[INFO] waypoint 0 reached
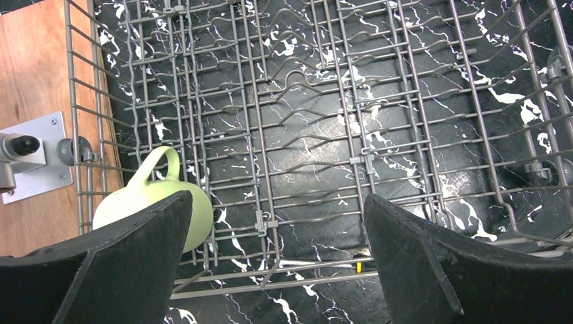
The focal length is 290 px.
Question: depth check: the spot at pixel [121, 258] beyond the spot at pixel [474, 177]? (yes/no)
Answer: No.

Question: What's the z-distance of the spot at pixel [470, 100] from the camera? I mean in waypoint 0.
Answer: 0.325 m.

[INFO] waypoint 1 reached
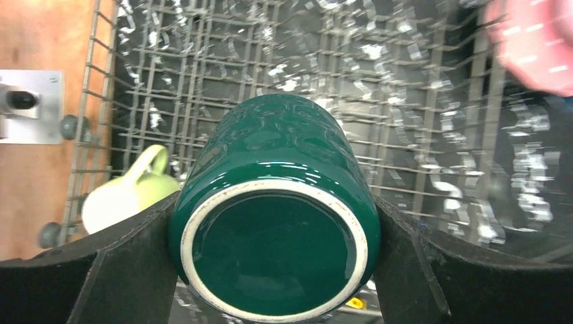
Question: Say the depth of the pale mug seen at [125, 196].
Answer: 0.286 m.

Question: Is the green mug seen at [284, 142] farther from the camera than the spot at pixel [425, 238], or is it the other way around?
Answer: The green mug seen at [284, 142].

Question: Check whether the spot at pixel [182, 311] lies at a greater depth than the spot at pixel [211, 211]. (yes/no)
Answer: Yes.

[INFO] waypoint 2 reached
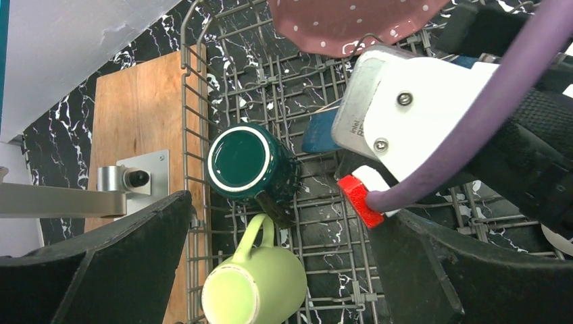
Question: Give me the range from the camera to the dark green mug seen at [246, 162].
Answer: 0.294 m.

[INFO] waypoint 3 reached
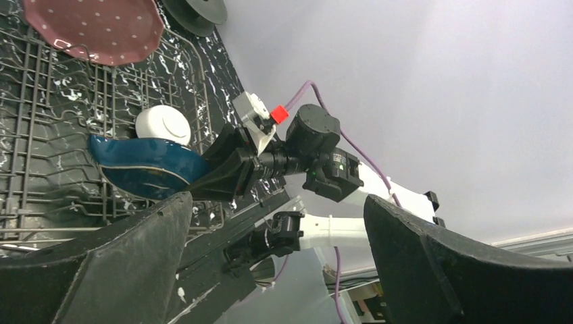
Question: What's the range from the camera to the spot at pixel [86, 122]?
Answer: 0.496 m.

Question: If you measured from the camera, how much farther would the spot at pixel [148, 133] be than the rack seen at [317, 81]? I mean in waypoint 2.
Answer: 0.060 m.

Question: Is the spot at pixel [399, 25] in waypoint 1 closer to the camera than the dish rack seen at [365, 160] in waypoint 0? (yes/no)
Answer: No.

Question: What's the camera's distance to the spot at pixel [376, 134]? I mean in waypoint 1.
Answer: 0.399 m.

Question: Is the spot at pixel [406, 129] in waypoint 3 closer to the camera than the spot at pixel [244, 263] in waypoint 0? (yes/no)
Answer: No.

